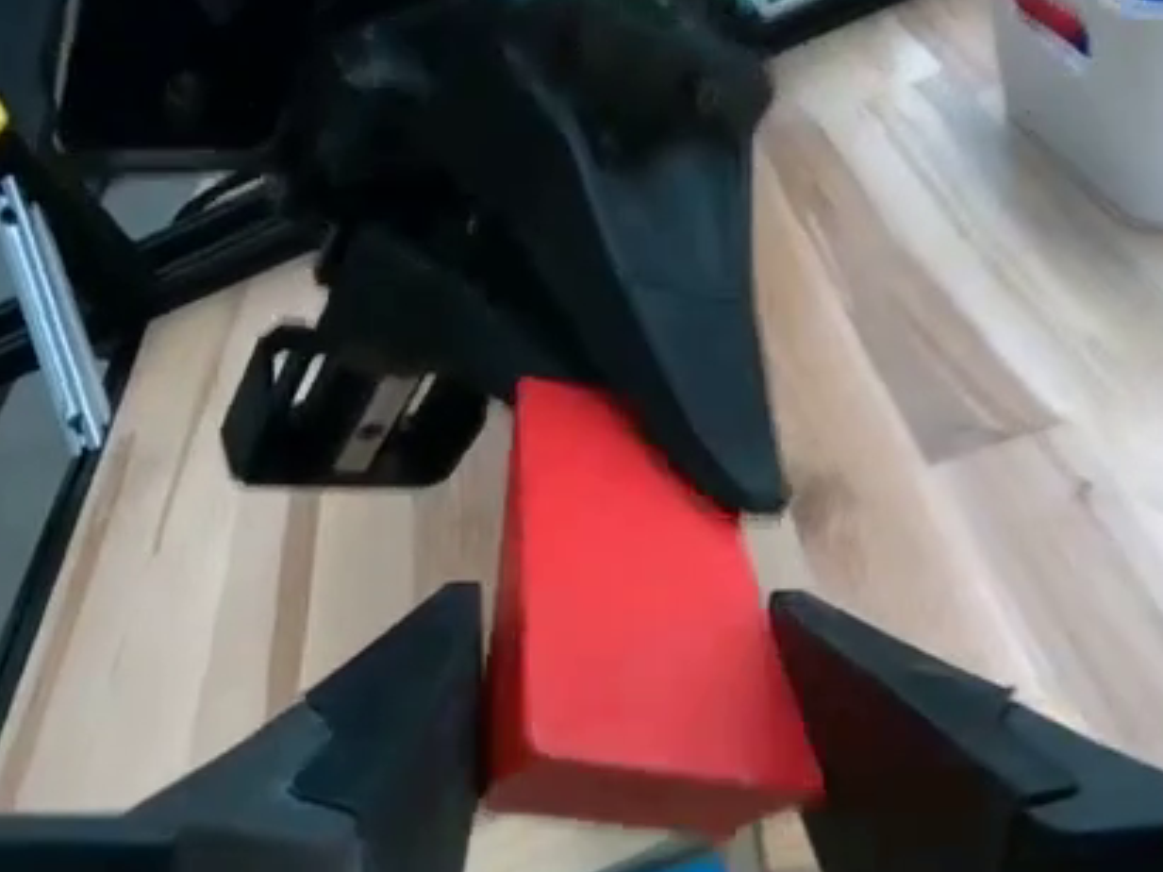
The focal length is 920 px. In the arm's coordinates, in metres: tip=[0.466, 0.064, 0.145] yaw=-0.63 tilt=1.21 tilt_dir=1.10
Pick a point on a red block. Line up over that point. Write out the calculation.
Red block: pixel (640, 703)
Where the gripper would land: (635, 623)
Gap right in the picture ~ 0.003 m
Gap up in the picture ~ -0.019 m
Picture right, in the arm's axes = (cos(yaw), sin(yaw)) = (cos(-0.63), sin(-0.63)) = (0.808, -0.589)
Picture up, in the arm's axes = (-sin(yaw), cos(yaw)) = (0.589, 0.808)
Move = gap right * picture right + gap up * picture up = 0.003 * (0.808, -0.589) + (-0.019) * (0.589, 0.808) = (-0.009, -0.017) m
Goal = tip + move = (0.466, 0.064) + (-0.009, -0.017) = (0.457, 0.047) m
Distance to move = sqrt((-0.009)**2 + (-0.017)**2) = 0.019 m
Lined up before the move (within 0.02 m)? 0.019 < 0.02, so yes
